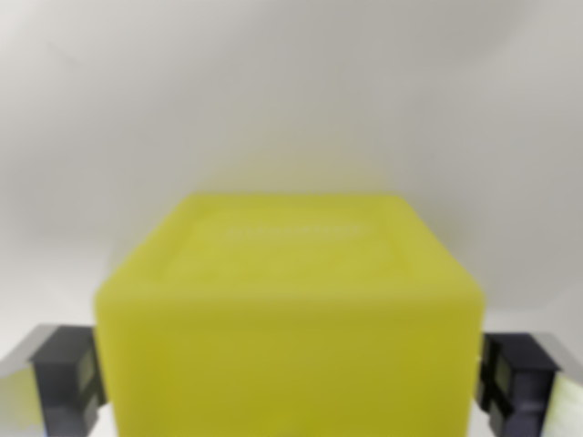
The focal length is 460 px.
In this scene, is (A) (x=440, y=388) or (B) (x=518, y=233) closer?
(A) (x=440, y=388)

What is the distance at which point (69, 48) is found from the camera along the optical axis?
0.10m

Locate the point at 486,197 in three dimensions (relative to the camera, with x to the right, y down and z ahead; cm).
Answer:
(4.7, -0.6, 11.5)

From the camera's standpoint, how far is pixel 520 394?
0.296ft

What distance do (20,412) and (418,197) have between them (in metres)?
0.10

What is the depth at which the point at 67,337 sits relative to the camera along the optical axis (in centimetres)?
9.7

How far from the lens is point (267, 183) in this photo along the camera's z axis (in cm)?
11.5

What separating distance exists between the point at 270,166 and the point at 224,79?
23 millimetres

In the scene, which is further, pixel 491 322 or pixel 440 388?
pixel 491 322

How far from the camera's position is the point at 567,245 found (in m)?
0.12

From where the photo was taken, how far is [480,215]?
0.383 feet

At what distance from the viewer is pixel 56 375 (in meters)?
0.09

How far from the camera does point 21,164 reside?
113 mm

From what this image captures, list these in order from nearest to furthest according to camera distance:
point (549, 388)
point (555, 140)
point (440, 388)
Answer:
point (440, 388) → point (549, 388) → point (555, 140)

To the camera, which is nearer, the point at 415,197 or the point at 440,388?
the point at 440,388

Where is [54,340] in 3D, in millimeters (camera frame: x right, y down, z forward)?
(-50, 25, 95)

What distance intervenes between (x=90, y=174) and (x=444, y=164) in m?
0.09

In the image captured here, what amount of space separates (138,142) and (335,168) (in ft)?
0.16

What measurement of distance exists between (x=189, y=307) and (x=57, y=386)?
0.04 m

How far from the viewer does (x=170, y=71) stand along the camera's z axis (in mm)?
107

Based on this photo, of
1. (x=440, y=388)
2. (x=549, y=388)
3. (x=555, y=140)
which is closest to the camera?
(x=440, y=388)

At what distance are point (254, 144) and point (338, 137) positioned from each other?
0.067 feet

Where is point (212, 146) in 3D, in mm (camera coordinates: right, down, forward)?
(-21, -18, 112)
